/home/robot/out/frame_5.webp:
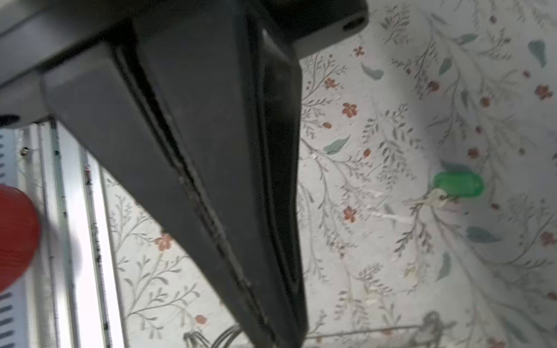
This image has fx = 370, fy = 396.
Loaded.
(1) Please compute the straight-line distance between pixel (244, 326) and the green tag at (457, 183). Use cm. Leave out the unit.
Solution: 32.8
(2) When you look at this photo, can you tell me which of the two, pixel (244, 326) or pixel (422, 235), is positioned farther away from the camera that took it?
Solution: pixel (422, 235)
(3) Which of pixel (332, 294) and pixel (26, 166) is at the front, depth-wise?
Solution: pixel (332, 294)
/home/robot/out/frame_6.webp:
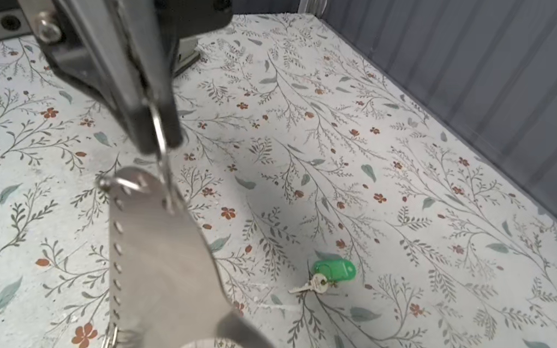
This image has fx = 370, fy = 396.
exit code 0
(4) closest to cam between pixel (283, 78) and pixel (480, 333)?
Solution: pixel (480, 333)
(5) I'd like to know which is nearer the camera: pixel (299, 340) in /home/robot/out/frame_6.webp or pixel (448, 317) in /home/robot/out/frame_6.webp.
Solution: pixel (299, 340) in /home/robot/out/frame_6.webp
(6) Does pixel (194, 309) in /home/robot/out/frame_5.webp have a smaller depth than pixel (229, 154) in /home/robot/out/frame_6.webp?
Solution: Yes
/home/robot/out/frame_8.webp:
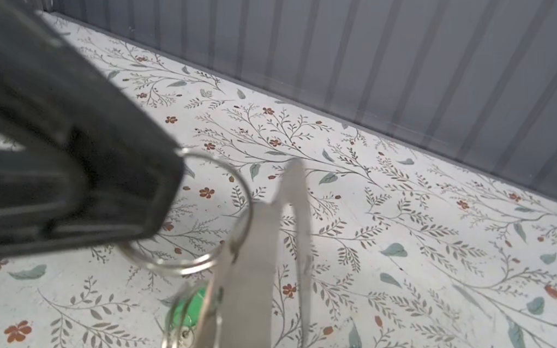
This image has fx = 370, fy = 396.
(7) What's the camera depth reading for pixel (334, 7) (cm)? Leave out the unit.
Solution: 53.3
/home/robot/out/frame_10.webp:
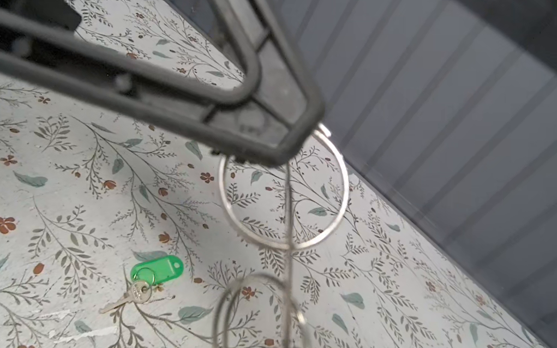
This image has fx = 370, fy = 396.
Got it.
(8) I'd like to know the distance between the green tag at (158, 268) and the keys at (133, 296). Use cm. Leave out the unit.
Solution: 3.4
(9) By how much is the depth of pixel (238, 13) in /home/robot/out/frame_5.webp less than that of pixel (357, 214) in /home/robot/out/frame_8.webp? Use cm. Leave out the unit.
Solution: 37.2
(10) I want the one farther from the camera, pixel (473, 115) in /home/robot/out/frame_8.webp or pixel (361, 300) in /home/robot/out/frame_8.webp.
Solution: pixel (473, 115) in /home/robot/out/frame_8.webp
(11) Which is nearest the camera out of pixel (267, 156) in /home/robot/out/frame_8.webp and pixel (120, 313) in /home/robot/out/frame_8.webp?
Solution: pixel (120, 313) in /home/robot/out/frame_8.webp
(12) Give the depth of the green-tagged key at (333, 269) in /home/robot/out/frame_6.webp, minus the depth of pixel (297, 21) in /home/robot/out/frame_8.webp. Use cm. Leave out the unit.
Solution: -18.2
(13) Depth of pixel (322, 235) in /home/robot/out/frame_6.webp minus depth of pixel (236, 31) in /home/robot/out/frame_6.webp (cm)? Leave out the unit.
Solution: -30.2
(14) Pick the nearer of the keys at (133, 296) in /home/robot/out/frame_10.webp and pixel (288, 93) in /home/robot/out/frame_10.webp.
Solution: pixel (288, 93) in /home/robot/out/frame_10.webp
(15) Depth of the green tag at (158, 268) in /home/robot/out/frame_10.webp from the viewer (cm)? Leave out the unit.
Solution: 34.3
